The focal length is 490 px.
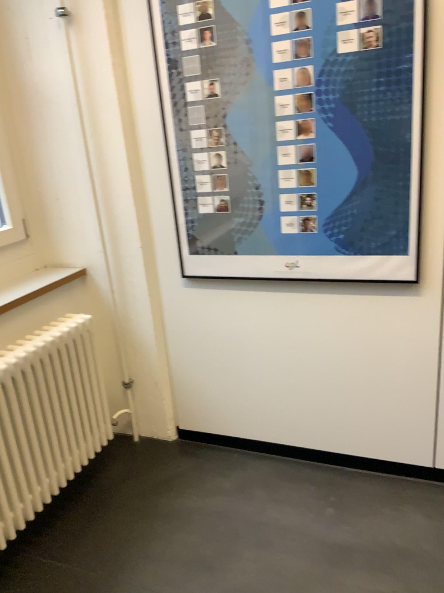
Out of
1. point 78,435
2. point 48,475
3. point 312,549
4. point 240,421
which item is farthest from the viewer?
point 240,421

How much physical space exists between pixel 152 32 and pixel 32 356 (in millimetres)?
1247

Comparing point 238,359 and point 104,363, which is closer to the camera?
point 238,359

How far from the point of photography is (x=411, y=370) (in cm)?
185

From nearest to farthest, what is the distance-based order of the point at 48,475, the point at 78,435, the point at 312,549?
the point at 312,549 < the point at 48,475 < the point at 78,435

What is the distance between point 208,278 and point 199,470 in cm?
85

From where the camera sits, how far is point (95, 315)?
2260 mm

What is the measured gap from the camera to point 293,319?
1.97m

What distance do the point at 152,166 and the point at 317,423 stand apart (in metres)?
1.26

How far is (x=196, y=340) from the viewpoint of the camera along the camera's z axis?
217 centimetres

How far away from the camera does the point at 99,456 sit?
2287 millimetres

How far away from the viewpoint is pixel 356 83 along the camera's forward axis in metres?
1.59

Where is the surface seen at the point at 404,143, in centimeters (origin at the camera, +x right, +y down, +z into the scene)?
(59, -47, 160)

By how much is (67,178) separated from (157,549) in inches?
59.6

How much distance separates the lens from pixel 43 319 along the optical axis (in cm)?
199

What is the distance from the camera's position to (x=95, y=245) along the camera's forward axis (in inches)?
86.2

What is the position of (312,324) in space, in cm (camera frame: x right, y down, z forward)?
(36, 14, 195)

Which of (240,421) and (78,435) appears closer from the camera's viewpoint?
(78,435)

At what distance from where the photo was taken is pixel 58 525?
193 cm

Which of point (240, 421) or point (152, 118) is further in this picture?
point (240, 421)

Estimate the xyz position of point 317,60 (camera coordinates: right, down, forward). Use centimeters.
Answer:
(31, -75, 162)

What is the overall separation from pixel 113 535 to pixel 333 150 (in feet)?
5.27

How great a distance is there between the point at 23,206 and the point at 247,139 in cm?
103
